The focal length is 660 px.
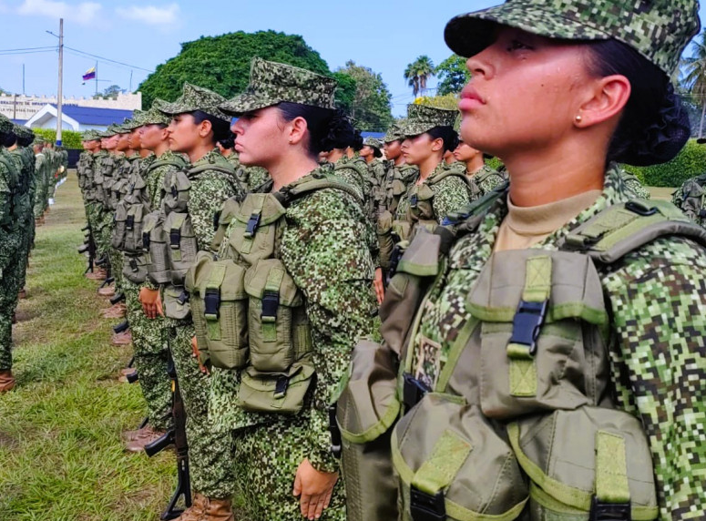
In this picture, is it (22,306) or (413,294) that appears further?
(22,306)

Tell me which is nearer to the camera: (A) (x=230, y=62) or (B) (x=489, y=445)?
(B) (x=489, y=445)

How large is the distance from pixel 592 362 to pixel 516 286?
19 centimetres

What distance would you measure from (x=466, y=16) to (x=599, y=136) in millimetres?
369

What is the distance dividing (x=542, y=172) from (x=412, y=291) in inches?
15.4

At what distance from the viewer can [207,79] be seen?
3592cm

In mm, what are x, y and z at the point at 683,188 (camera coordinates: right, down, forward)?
(3409, -738, 6799)

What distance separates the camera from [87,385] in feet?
20.8

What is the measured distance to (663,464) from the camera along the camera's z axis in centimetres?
109

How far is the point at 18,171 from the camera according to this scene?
25.0 feet

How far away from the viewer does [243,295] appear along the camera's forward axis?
257 centimetres

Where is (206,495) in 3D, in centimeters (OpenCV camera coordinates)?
(-84, 134, 382)

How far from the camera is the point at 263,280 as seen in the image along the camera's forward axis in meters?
2.50

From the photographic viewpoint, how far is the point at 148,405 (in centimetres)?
521

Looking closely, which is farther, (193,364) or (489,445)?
(193,364)

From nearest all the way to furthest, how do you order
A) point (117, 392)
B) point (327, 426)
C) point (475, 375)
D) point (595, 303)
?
point (595, 303) < point (475, 375) < point (327, 426) < point (117, 392)

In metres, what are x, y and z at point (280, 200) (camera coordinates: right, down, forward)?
(-0.29, -0.24, 2.60)

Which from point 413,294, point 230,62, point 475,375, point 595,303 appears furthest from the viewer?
point 230,62

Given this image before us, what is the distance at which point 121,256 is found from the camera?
766 cm

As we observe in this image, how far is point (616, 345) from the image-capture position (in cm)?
116

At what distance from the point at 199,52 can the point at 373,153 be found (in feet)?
80.2

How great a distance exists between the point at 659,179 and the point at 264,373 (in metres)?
36.0

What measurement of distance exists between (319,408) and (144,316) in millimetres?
3263
